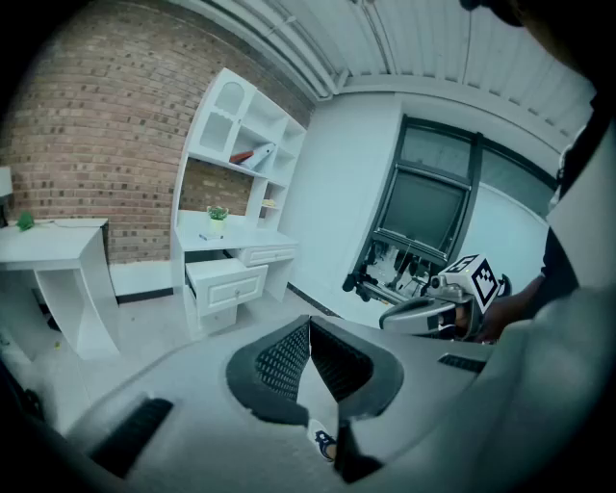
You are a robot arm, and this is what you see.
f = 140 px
Q1. Could you check which is nearer to the camera, the drawer at pixel (222,279) or point (415,142)?
A1. The drawer at pixel (222,279) is closer to the camera.

Q2. Straight-line distance, point (370,281) to the drawer at pixel (222,279) in centimetres?
A2. Around 143 cm.

Q3. Between point (385,297) and point (266,249), which is further from where the shot was taken?
A3. Point (385,297) is further away.

Q4. What's the camera depth reading for point (370,281) in centimetres?
A4. Maybe 151 cm.

Q5. Tell me the distance from the viewpoint to point (346,277). Answer in centimetres.
A5. Approximately 150 cm.

Q6. Looking at this photo, what's the depth of point (350,246) in centimetres?
A6. About 147 cm.

